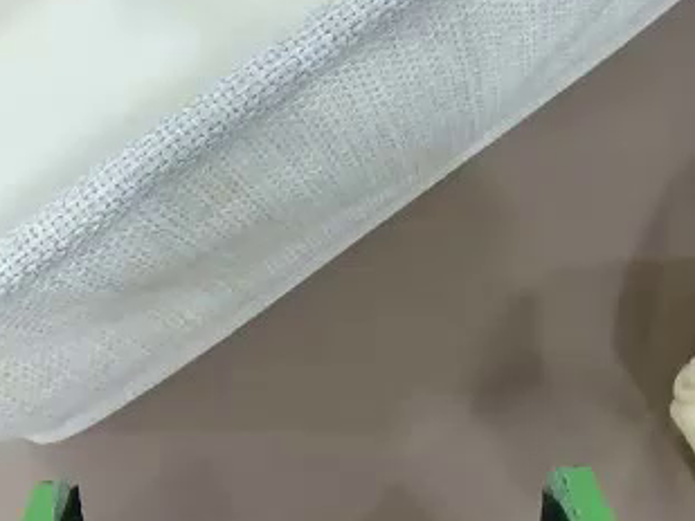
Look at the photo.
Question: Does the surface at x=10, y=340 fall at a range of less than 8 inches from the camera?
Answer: Yep.

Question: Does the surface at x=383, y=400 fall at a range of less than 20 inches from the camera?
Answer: Yep.

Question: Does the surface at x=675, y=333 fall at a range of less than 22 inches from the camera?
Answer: Yep.

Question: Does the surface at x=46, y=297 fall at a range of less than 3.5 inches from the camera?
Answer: Nope.

